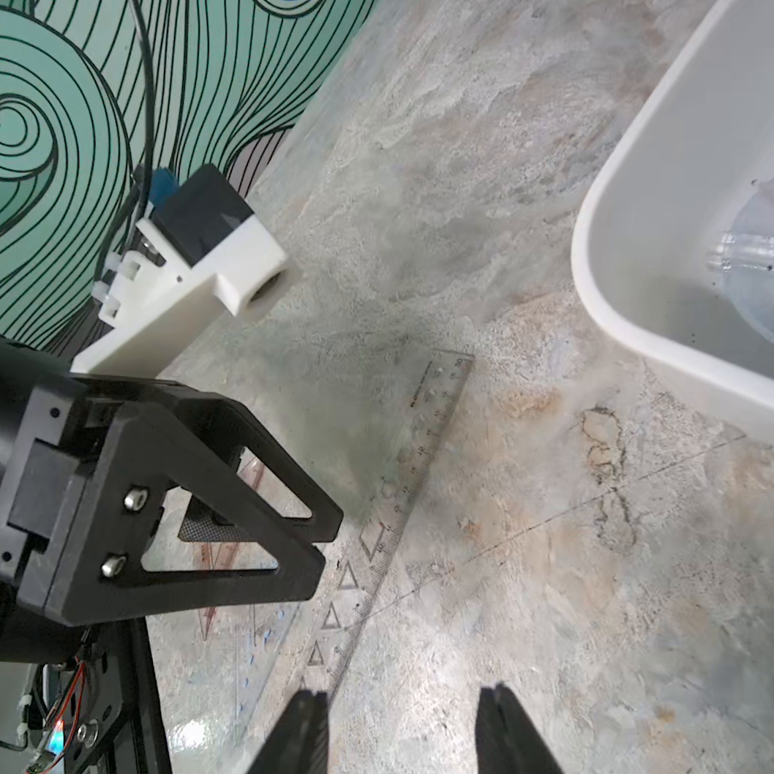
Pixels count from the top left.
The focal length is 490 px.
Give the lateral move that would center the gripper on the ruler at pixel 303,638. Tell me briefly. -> Should be 4.7 cm left.
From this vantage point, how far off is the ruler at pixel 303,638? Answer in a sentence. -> I'd estimate 25.3 cm.
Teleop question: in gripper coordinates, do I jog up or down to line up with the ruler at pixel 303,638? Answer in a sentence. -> You'd move down.
